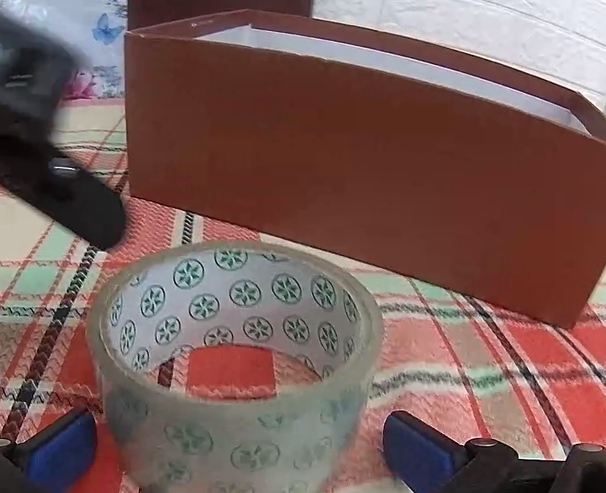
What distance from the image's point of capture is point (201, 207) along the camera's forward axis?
0.922 feet

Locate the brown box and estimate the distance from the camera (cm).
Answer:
(370, 164), 23.1 cm

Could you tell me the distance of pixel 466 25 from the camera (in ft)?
1.83

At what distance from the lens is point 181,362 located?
167mm

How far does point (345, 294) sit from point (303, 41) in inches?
12.03

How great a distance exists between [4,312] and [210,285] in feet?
0.34

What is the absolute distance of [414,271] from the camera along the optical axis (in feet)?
0.83

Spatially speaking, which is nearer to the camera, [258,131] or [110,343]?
[110,343]

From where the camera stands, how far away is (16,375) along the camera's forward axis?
0.502 ft

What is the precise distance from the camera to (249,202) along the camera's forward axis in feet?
0.88

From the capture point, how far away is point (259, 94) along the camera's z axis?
0.756 feet

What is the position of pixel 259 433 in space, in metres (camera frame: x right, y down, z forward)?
(-0.010, 0.043, 0.106)

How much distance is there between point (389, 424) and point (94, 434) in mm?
86

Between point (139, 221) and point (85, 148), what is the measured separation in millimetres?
141

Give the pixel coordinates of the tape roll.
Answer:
(236,374)

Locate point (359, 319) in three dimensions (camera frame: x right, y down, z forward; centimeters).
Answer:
(1.5, 2.0, 13.1)

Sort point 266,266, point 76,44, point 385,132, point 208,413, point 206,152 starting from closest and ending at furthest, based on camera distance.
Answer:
point 208,413 → point 266,266 → point 385,132 → point 206,152 → point 76,44

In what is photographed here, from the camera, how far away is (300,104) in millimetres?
227

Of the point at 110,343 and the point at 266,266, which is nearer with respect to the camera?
the point at 110,343
